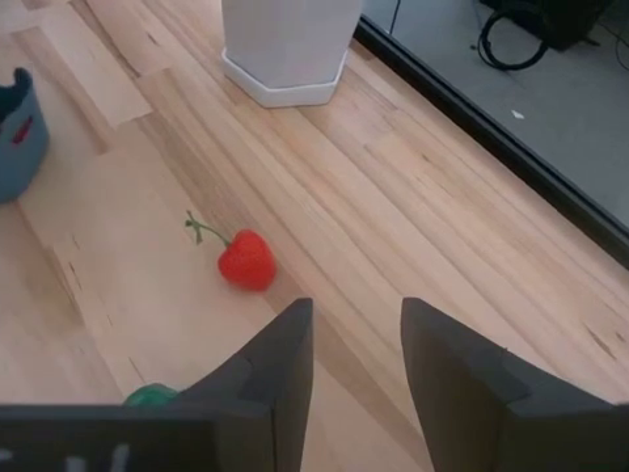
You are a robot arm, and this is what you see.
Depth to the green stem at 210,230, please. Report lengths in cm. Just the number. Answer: 34.4
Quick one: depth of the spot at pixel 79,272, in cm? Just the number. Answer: 31.3
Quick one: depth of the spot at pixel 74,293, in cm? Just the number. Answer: 30.4
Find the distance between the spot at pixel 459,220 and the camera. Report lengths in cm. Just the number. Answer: 37.7
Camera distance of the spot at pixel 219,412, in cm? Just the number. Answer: 3.6
